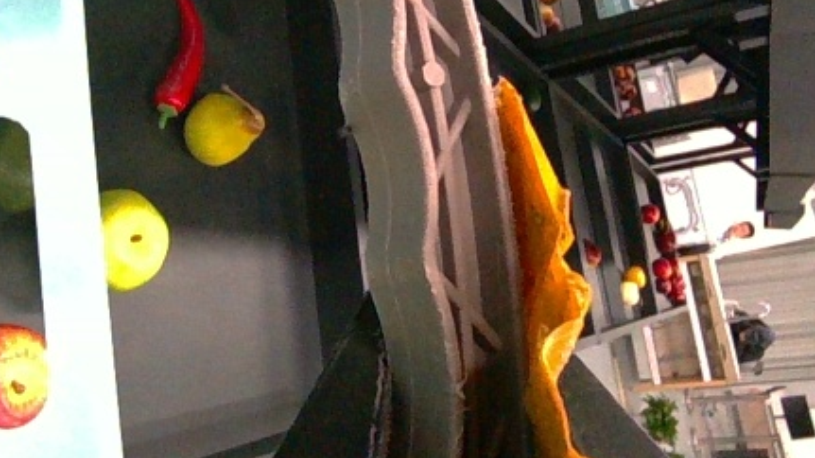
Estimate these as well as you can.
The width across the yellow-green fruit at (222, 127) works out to 6.6 centimeters.
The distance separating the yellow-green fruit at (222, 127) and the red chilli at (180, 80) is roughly 6.1 centimeters.
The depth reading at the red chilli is 72.5 centimeters.
